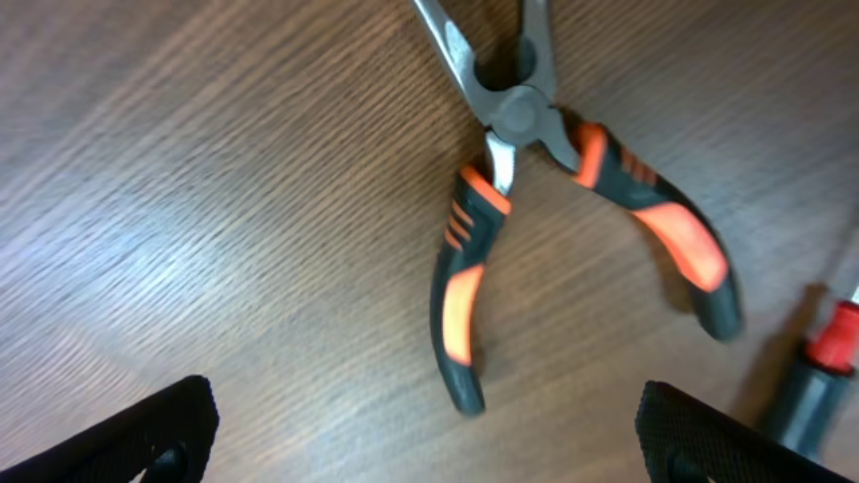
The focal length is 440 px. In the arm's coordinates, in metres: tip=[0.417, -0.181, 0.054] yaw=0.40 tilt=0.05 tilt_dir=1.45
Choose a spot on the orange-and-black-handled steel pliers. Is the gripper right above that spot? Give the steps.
Orange-and-black-handled steel pliers: at (517, 113)
Spot straight below the gripper: (421, 272)
Offset right in the picture: about 0.026 m
Offset up in the picture: about 0.056 m
Picture right, in the arm's axes = (cos(yaw), sin(yaw)) = (cos(0.40), sin(0.40)) = (0.921, 0.389)
Picture up, in the arm's axes = (-sin(yaw), cos(yaw)) = (-0.389, 0.921)
Move = offset right * picture right + offset up * picture up = 0.026 * (0.921, 0.389) + 0.056 * (-0.389, 0.921) = (0.002, 0.062) m
New position = tip + move = (0.417, -0.181) + (0.002, 0.062) = (0.419, -0.119) m
Distance to move = sqrt(0.002^2 + 0.062^2) = 0.062 m
Lined up (within 0.02 m)? 0.062 >= 0.02, so no
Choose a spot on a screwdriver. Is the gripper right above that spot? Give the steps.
Screwdriver: at (815, 387)
Spot straight below the gripper: (421, 272)
Offset right in the picture: about 0.143 m
Offset up in the picture: about -0.040 m
Picture right, in the arm's axes = (cos(yaw), sin(yaw)) = (cos(0.40), sin(0.40)) = (0.921, 0.389)
Picture up, in the arm's axes = (-sin(yaw), cos(yaw)) = (-0.389, 0.921)
Move = offset right * picture right + offset up * picture up = 0.143 * (0.921, 0.389) + (-0.040) * (-0.389, 0.921) = (0.147, 0.019) m
New position = tip + move = (0.417, -0.181) + (0.147, 0.019) = (0.564, -0.162) m
Distance to move = sqrt(0.147^2 + 0.019^2) = 0.148 m
Lined up (within 0.02 m)? 0.148 >= 0.02, so no
